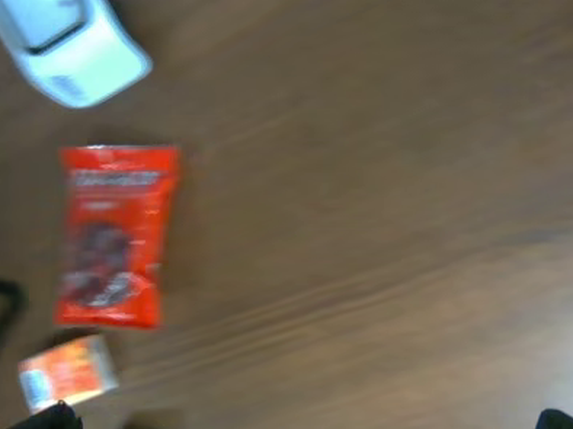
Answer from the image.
(1) Check the length of the small orange box at pixel 67,375. Use centimetres. A rough figure will do.
Solution: Approximately 8cm
(2) Between the orange pack at pixel 122,178 and the small orange box at pixel 67,375, how far is it? Use centimetres. A rough figure will do.
Solution: Approximately 19cm
(3) 3cm of clearance, enough for the small orange box at pixel 67,375? Write 1 for yes and 0 for no.
Solution: 0
(4) distance from camera to the small orange box at pixel 67,375? Use centimetres. A rough figure will do.
Solution: Approximately 43cm
(5) Looking at this picture, how long is the orange pack at pixel 122,178? Use centimetres. A rough figure will do.
Solution: Approximately 16cm
